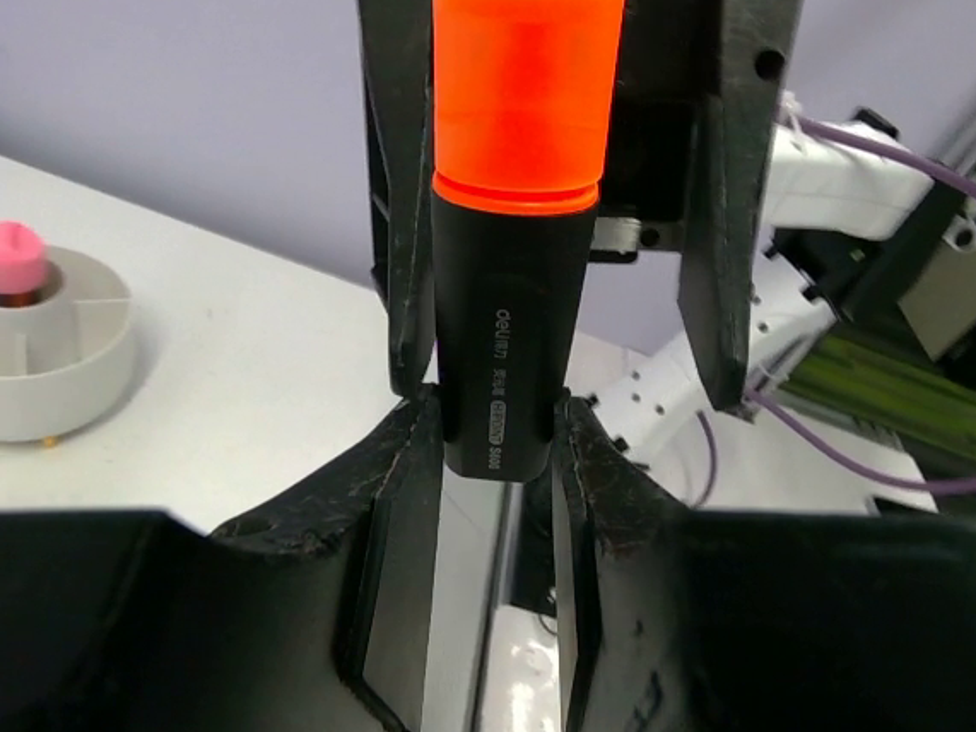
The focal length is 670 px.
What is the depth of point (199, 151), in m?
0.75
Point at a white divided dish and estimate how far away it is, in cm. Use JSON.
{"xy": [58, 370], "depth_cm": 47.7}
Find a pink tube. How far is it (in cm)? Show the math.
Location: (11, 255)
Opposite edges: (17, 221), (17, 305)
Apparent size = 305 - 221 = 84 px
Real size ~ 5.9 cm
Depth = focal length * real size / apparent size = 670 * 5.9 / 84 = 47.1 cm
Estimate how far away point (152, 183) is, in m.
0.78
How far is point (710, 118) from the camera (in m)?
0.15
